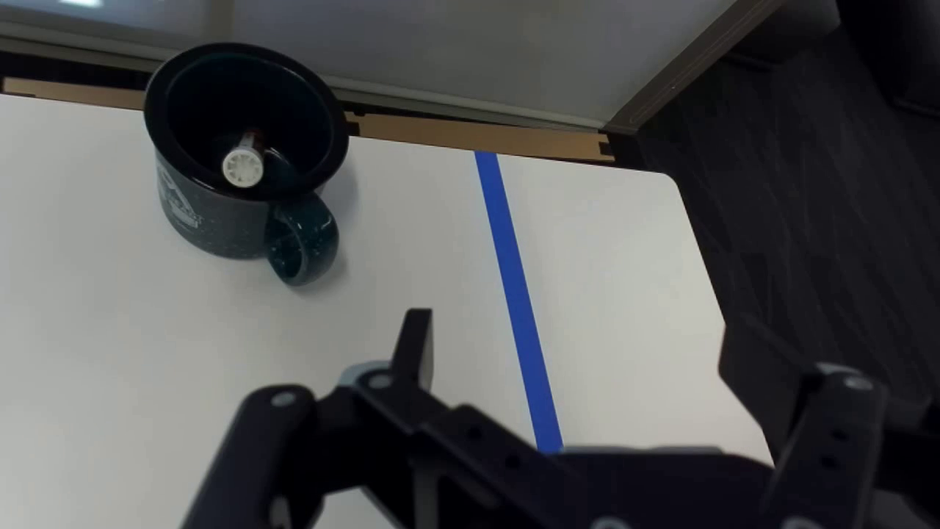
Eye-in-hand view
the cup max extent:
5 inches
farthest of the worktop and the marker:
The worktop
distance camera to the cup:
12 inches
